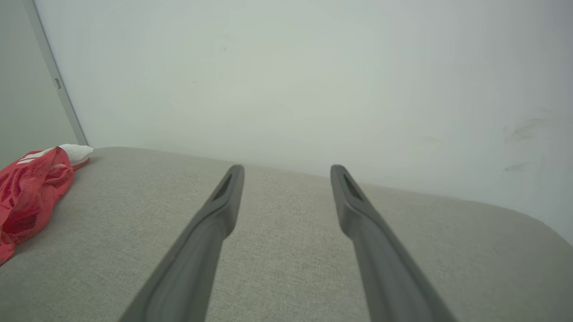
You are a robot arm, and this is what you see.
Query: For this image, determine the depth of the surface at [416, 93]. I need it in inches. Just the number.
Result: 19.5
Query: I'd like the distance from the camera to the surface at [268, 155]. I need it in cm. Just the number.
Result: 66.9
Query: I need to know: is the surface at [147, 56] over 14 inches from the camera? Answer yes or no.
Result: yes
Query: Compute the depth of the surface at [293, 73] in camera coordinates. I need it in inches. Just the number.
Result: 21.7
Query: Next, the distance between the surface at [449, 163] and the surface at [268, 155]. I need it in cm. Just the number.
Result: 48.2
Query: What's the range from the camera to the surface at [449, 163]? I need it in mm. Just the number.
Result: 535
